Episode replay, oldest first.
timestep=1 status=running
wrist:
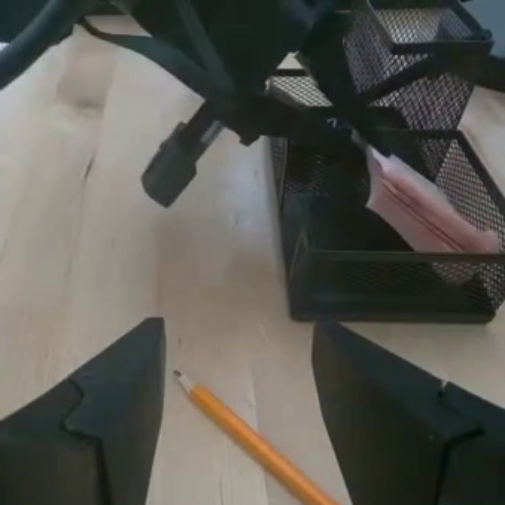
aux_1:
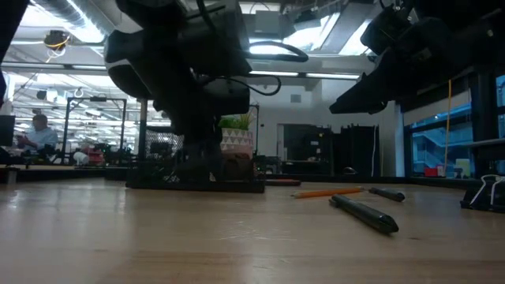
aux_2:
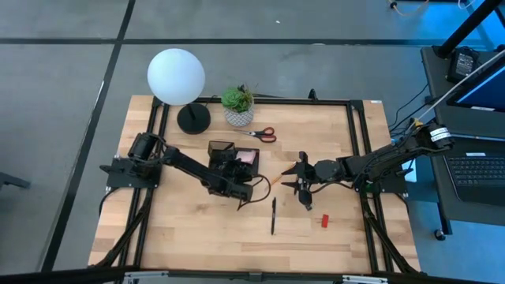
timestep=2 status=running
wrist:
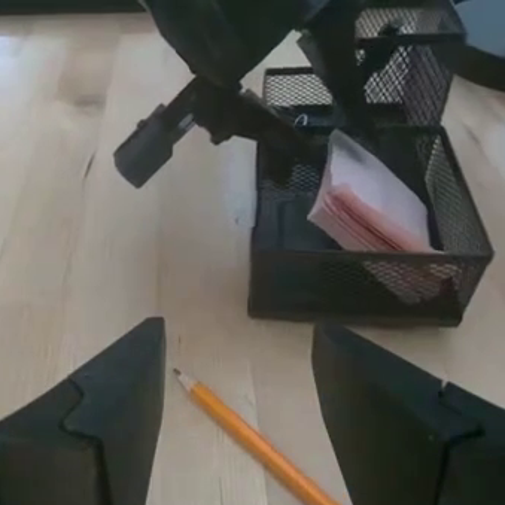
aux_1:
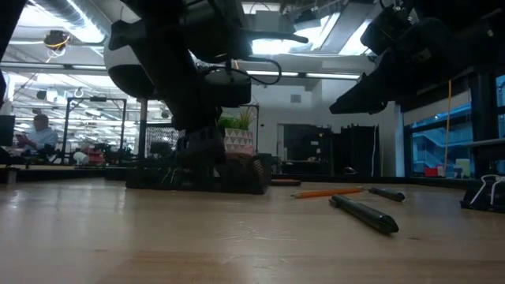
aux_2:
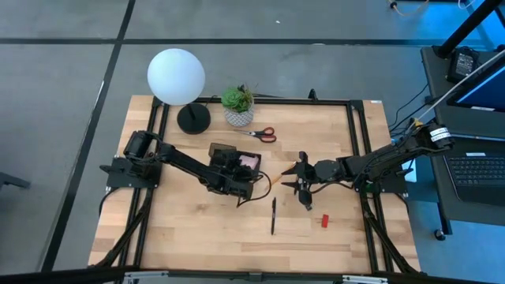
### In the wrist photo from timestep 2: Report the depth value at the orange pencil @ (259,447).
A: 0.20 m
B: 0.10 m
A: 0.20 m

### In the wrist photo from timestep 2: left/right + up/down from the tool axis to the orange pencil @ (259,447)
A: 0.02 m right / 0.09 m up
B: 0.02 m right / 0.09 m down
B: 0.02 m right / 0.09 m down

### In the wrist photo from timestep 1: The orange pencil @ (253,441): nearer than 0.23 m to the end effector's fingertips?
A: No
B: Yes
B: Yes

